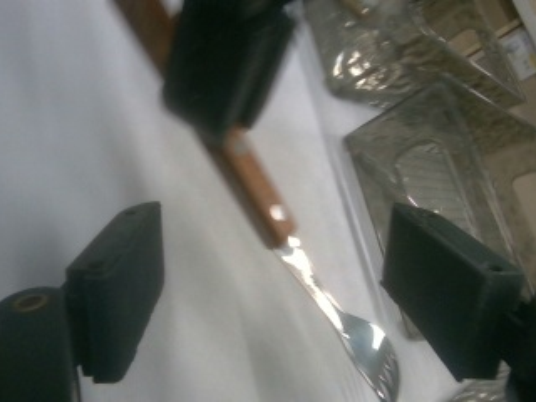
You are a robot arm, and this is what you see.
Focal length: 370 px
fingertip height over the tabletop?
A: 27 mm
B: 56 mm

B

